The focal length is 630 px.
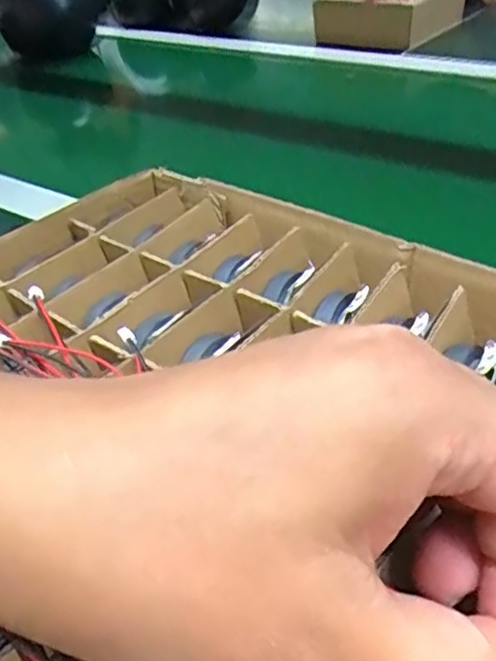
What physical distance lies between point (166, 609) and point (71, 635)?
0.64 inches

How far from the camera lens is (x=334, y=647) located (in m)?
0.11

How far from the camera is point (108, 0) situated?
32.86 inches

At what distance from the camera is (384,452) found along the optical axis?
111mm

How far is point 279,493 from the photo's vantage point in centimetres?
10.9

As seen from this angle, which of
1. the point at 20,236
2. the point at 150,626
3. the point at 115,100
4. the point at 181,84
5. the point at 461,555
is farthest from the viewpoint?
the point at 181,84

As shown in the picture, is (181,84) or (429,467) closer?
(429,467)

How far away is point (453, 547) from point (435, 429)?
0.05m

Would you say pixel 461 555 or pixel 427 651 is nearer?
pixel 427 651

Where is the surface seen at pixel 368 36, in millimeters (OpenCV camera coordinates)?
(139, -338, 716)

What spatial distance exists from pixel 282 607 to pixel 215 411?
1.37 inches

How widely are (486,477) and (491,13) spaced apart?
31.63 inches

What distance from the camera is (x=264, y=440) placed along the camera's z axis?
112 millimetres

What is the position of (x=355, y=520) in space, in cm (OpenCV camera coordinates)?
(1.9, 3.4, 11.3)

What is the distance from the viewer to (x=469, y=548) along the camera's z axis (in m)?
0.15

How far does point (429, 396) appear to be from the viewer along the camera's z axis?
0.378 feet

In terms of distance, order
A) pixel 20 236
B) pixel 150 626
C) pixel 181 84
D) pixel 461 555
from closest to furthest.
pixel 150 626 < pixel 461 555 < pixel 20 236 < pixel 181 84

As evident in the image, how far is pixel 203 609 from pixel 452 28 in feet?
2.64

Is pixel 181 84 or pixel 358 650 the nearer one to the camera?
pixel 358 650

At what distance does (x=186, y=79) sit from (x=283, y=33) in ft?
0.47

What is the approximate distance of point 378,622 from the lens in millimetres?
112

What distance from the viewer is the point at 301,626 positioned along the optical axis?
10.7 cm

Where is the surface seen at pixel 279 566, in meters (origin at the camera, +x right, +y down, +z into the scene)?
(0.005, 0.040, 0.107)
